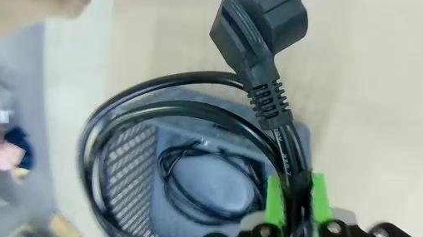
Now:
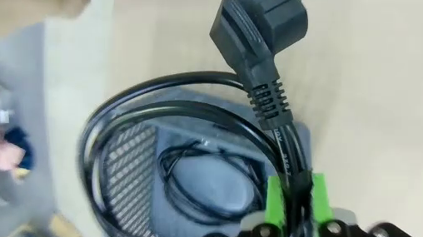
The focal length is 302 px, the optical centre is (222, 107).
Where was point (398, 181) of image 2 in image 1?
[376, 165]
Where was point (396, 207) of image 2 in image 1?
[378, 190]
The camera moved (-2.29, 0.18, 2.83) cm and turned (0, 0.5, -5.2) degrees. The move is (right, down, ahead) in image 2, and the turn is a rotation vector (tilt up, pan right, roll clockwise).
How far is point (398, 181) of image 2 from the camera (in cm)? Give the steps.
In image 1: (376, 165)
Lens distortion: too large to triangulate
Depth by eye ≈ 27.2 cm
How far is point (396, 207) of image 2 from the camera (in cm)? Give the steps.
In image 1: (378, 190)
Lens distortion: too large to triangulate
Depth by eye ≈ 27.9 cm
